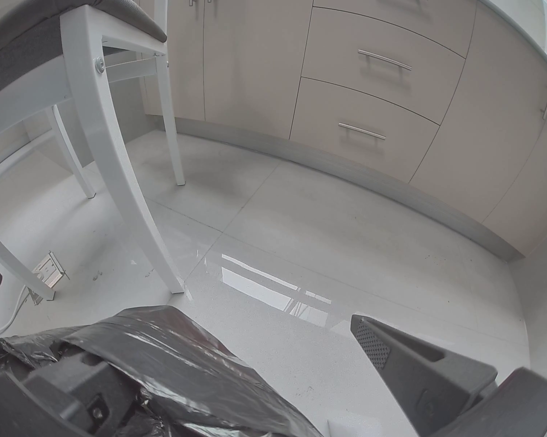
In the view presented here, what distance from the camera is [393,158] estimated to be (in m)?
0.547

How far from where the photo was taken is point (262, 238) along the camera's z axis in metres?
0.459

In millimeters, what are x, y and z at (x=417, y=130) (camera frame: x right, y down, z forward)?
(440, -267, 462)

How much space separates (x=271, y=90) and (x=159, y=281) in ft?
2.129

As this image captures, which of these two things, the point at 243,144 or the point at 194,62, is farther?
the point at 243,144

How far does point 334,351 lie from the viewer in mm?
291

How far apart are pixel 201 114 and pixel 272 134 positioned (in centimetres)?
32.7

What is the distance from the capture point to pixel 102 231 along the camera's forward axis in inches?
15.16

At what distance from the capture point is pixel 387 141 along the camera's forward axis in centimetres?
52.4

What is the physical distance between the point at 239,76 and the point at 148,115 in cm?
60.5

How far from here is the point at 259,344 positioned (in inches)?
11.25

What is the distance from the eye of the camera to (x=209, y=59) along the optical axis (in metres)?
0.540

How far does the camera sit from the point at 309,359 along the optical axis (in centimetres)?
27.7

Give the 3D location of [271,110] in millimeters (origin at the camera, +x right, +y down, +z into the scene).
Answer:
(-2, -380, 606)

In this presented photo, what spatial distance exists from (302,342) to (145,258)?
37.9 cm

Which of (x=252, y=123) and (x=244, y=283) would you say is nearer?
(x=244, y=283)

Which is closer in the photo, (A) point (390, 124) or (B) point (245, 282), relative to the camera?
(B) point (245, 282)

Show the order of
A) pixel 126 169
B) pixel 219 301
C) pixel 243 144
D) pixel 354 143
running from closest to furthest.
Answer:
pixel 126 169
pixel 219 301
pixel 354 143
pixel 243 144

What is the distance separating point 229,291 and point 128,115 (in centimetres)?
97.0

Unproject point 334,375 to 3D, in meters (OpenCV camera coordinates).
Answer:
(0.113, 0.273, 0.259)

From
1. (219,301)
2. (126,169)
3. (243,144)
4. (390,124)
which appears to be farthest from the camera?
(243,144)

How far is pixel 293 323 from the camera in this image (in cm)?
32.1

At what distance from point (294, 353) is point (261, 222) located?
1.054 feet
